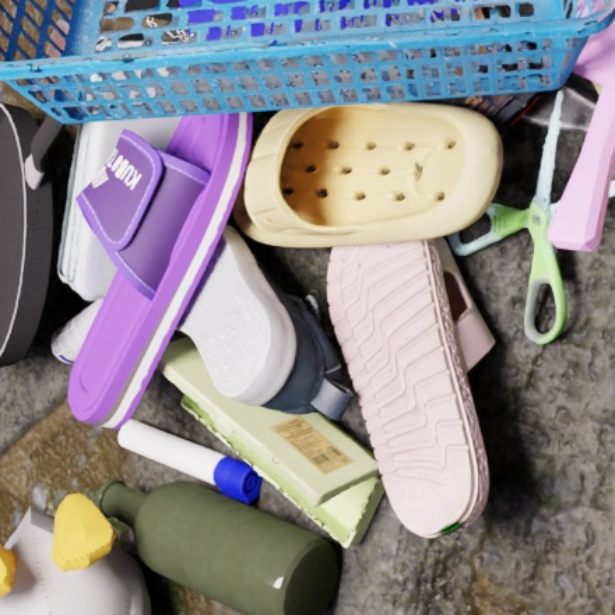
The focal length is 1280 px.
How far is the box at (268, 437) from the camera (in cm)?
93.8
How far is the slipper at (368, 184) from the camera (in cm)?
86.8
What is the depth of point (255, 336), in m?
0.89
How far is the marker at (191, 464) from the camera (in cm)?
100.7
